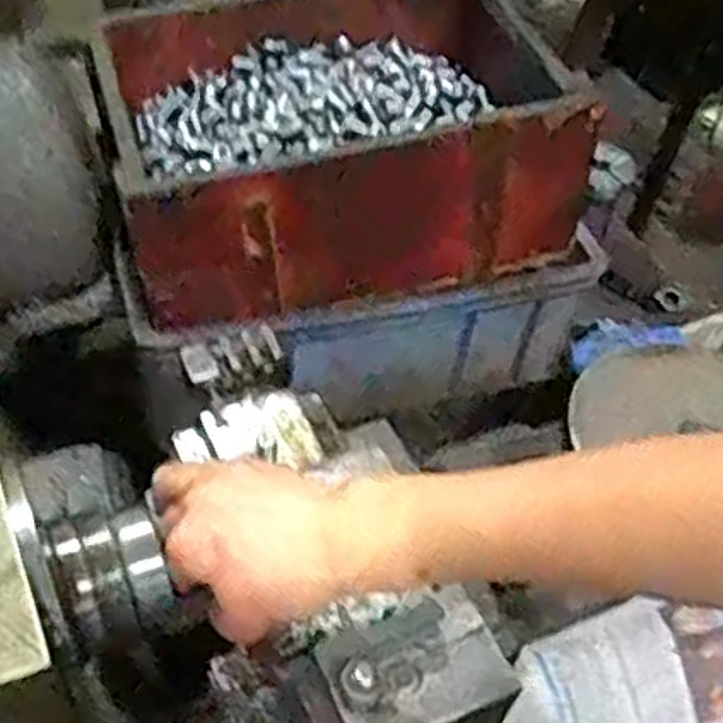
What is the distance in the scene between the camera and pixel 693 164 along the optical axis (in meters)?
2.336

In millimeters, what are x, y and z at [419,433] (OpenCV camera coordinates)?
(53, 67, 890)

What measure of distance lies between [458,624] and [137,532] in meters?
0.182

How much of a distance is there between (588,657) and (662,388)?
206 mm

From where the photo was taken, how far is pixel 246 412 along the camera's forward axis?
26.11 inches

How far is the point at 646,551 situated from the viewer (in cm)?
38.1

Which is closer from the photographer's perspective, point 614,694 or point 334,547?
point 334,547

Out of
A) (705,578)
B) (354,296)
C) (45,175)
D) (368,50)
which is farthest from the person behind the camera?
(368,50)

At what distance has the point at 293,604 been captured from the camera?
0.430 m

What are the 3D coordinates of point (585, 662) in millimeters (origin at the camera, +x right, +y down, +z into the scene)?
(163, 220, 693)

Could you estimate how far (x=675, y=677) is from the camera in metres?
0.711

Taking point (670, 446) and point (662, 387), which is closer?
point (670, 446)

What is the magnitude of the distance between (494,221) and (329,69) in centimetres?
20.7

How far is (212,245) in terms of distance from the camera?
715mm

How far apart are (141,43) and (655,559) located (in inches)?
28.19

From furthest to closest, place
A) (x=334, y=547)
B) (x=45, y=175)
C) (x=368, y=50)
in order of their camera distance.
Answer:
(x=368, y=50) → (x=45, y=175) → (x=334, y=547)

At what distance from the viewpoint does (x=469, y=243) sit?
0.786 metres

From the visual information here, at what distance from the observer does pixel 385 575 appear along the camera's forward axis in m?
0.421

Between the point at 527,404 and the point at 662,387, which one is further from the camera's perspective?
the point at 527,404

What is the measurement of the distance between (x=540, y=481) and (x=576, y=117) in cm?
38.9

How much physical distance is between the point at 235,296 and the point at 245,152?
124 mm

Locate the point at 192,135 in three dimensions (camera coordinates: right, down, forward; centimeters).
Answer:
(-14.0, -18.5, 80.9)

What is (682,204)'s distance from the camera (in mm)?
2411
